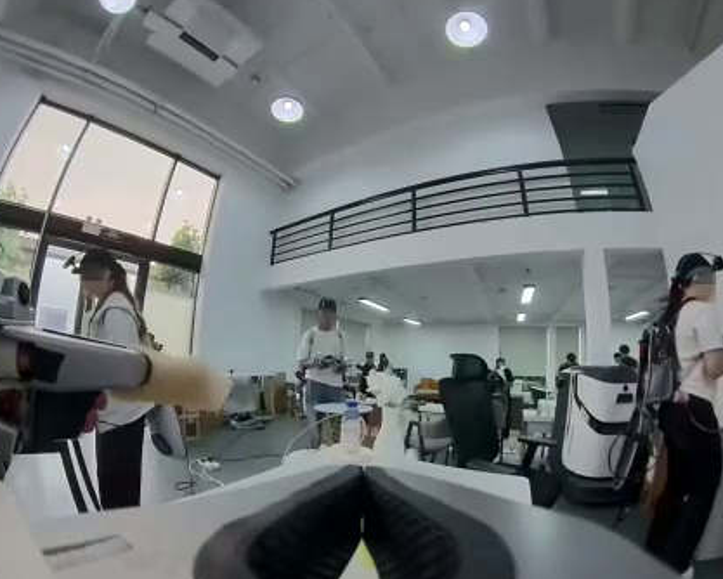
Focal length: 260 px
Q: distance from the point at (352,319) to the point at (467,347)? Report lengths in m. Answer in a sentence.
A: distance from the point at (352,319) to the point at (467,347) is roughly 2.95 meters
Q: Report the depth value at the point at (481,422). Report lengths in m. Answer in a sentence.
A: In this image, the depth of the point at (481,422) is roughly 1.32 meters.
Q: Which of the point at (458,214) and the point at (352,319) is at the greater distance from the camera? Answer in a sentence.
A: Comparing the point at (458,214) with the point at (352,319), the object at greater depth is the point at (352,319).
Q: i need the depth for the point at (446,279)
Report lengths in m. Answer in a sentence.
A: From the viewpoint of this photo, the point at (446,279) is 4.41 meters away.
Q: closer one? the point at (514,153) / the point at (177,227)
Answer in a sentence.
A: Between the point at (514,153) and the point at (177,227), the one closer to the camera is the point at (514,153).
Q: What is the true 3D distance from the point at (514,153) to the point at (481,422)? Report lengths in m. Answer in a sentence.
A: The point at (481,422) lies at a distance from the point at (514,153) of about 3.63 meters.
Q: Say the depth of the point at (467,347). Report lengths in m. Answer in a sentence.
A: The distance between the lens and the point at (467,347) is 6.15 meters.
